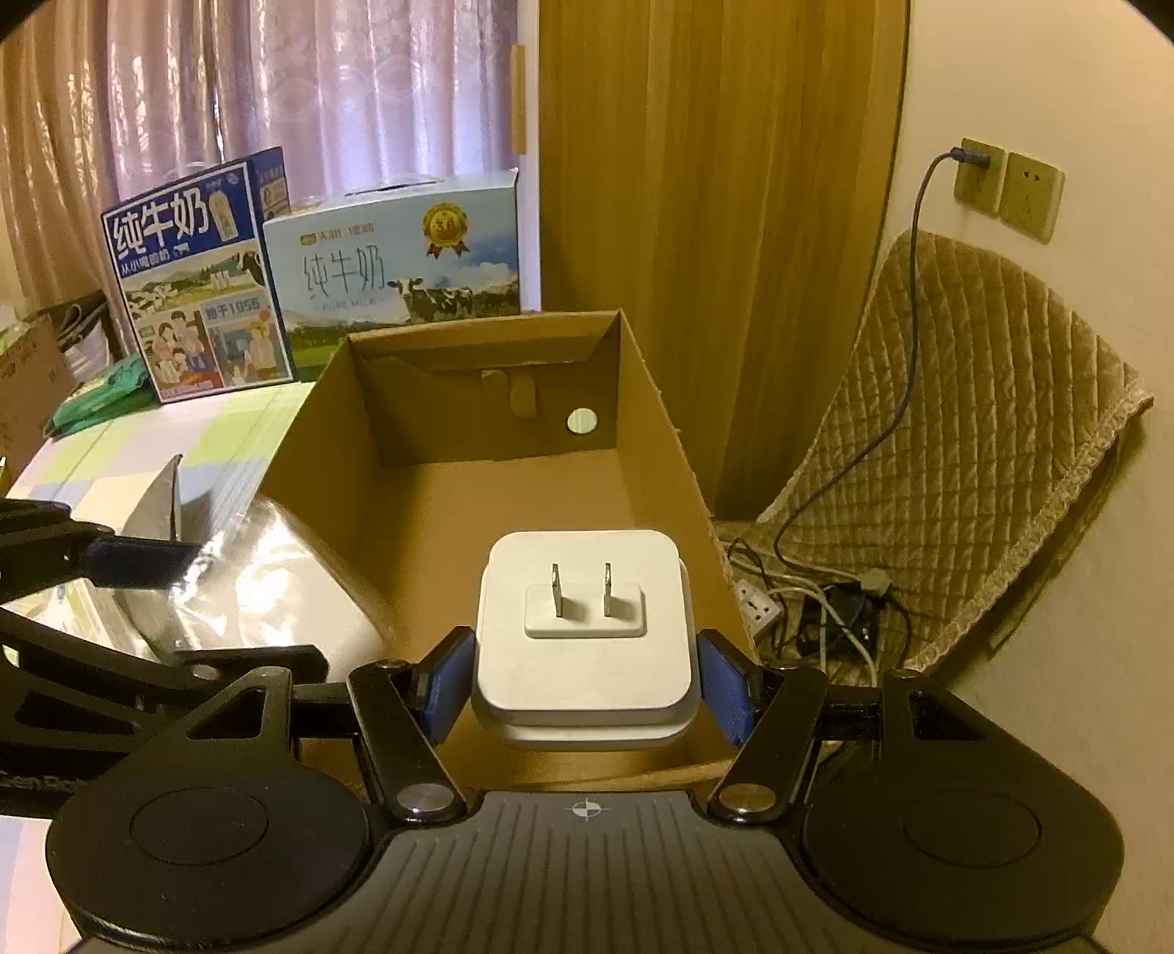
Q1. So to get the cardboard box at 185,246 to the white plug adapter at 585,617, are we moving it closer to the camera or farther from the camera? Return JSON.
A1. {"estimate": "closer"}

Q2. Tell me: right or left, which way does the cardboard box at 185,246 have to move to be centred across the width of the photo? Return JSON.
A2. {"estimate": "right"}

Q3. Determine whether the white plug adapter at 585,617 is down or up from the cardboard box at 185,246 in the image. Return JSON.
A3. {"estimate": "down"}

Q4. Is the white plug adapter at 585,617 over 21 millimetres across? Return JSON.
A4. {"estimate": true}

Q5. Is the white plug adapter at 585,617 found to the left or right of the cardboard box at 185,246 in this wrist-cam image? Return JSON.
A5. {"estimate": "right"}

